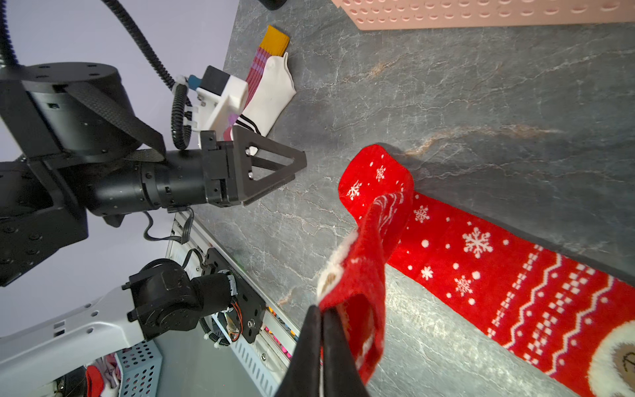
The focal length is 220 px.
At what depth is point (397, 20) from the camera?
0.804 ft

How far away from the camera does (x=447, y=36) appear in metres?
0.231

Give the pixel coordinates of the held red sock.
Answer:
(361, 275)

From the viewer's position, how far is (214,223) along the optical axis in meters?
0.474

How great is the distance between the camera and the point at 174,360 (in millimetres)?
527

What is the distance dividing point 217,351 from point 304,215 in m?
0.319

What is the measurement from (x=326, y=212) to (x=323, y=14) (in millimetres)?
283

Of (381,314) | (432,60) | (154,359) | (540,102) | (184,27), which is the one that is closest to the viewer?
(381,314)

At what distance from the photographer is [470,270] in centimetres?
19.5

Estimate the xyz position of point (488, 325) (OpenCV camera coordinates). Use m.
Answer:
(0.141, 0.103, 0.185)

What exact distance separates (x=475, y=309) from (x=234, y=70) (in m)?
0.549

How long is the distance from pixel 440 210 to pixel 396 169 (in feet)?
0.190

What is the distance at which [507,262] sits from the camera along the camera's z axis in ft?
0.593

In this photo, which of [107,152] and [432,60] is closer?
[107,152]

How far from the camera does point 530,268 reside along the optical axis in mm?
172

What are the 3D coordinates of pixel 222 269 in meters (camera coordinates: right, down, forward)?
(-0.185, 0.136, 0.427)

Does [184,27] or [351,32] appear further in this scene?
[184,27]

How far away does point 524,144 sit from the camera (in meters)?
0.188
